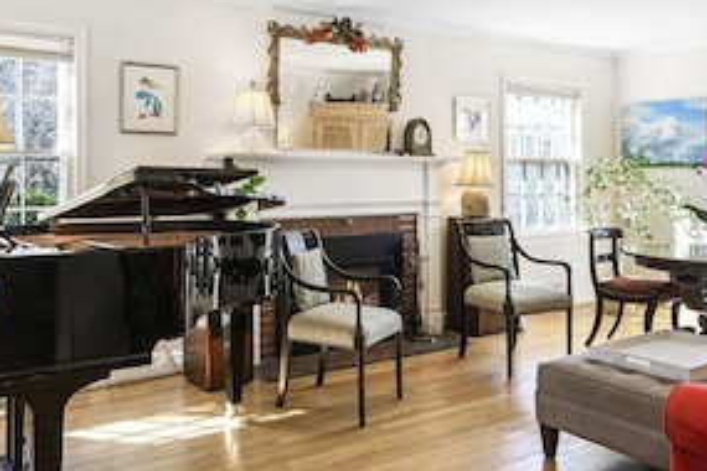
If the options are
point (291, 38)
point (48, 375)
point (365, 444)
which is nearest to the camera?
point (48, 375)

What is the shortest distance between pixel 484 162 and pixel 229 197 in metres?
3.07

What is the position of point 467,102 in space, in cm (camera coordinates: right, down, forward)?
(90, -112, 581)

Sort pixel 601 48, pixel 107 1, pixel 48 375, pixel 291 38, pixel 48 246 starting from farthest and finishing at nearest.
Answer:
pixel 601 48 → pixel 291 38 → pixel 107 1 → pixel 48 246 → pixel 48 375

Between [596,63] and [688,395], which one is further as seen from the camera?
[596,63]

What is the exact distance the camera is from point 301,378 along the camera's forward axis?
421 centimetres

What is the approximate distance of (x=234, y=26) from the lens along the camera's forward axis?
4.40 metres

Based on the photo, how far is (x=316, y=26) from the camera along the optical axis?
482cm

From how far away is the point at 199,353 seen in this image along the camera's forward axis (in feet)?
13.1

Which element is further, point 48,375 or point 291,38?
point 291,38

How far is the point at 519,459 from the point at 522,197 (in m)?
3.65

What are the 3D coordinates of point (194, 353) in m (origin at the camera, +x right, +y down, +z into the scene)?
(-0.98, 0.71, 4.03)

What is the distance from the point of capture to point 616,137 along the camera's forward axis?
701 centimetres

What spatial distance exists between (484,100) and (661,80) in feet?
6.16

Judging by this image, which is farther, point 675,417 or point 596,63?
point 596,63

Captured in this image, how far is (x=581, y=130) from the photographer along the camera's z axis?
678 cm

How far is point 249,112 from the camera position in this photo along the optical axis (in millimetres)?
4314

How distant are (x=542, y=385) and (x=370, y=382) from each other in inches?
53.5

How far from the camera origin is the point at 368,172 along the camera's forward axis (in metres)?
5.06

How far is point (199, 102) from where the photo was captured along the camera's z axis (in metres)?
4.24

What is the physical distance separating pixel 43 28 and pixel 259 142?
1.49m

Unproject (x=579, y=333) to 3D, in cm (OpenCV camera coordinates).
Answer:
(173, 76, 574)

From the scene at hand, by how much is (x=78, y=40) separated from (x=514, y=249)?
342cm
